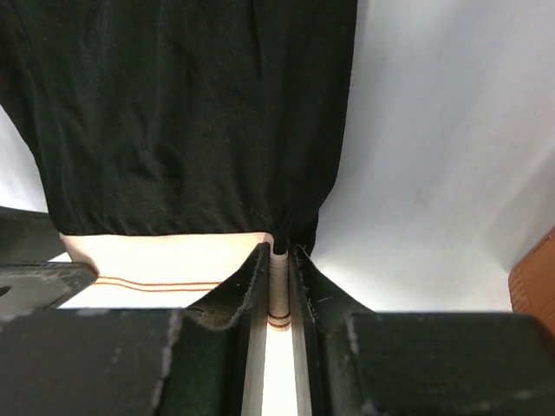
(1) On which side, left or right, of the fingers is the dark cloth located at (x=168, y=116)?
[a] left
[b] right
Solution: [a] left
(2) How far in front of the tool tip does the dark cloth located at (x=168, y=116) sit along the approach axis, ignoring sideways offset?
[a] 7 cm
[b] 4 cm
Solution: [b] 4 cm
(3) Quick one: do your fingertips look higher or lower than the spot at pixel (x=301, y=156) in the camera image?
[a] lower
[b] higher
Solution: [a] lower
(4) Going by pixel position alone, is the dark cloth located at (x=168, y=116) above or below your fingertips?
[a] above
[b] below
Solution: [a] above
